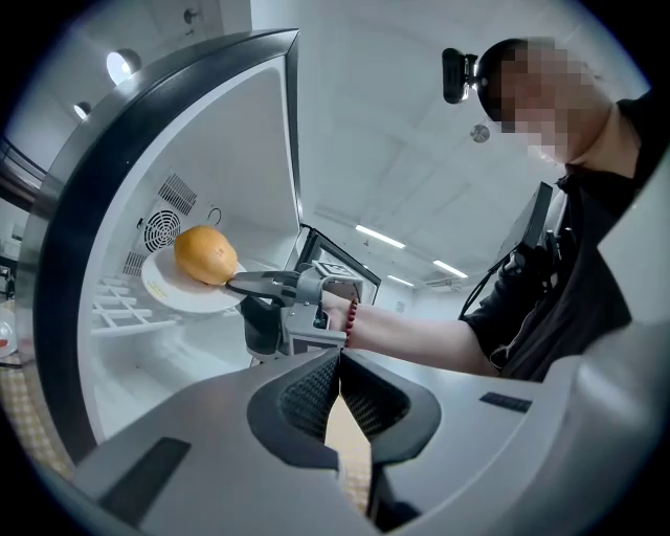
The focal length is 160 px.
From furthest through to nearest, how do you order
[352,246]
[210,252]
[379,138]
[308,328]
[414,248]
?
[352,246]
[414,248]
[379,138]
[210,252]
[308,328]

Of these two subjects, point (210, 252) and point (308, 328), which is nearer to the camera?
point (308, 328)

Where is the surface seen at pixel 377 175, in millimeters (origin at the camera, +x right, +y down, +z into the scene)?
(777, -1809, 2738)

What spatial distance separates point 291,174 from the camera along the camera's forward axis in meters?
0.21

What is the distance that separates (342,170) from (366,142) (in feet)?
2.55

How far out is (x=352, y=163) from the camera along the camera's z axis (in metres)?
2.65

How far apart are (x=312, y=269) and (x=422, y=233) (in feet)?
14.44

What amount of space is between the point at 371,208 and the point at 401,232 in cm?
115.9

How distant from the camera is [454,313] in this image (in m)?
4.94

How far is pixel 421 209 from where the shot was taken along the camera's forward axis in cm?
313.8

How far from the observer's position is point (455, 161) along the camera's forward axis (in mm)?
1881

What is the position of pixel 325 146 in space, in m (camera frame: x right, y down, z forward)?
(-0.209, -2.146, 2.341)

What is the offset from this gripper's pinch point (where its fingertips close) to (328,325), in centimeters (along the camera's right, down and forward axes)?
(-1.8, 1.0, 6.2)

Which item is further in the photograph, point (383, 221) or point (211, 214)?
point (383, 221)

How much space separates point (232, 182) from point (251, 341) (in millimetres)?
274

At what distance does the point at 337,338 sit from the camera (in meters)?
0.13

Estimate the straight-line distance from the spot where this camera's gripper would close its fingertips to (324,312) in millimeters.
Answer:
73

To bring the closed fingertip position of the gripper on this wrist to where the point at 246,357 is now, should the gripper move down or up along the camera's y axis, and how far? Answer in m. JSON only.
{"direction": "down", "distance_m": 0.175}

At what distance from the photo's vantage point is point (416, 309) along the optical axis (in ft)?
22.03

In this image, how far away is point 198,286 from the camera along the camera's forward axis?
0.544 ft

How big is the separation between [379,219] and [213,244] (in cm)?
416.2

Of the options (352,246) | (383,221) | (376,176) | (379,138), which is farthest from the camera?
(352,246)

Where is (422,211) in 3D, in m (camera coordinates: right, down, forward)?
(1.914, -1.281, 3.184)

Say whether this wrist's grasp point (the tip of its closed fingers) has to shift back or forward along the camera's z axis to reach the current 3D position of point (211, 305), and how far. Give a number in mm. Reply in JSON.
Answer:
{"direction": "forward", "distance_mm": 51}

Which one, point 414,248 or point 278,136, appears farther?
point 414,248

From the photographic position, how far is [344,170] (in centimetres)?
283.2

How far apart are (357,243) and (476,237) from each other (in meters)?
3.49
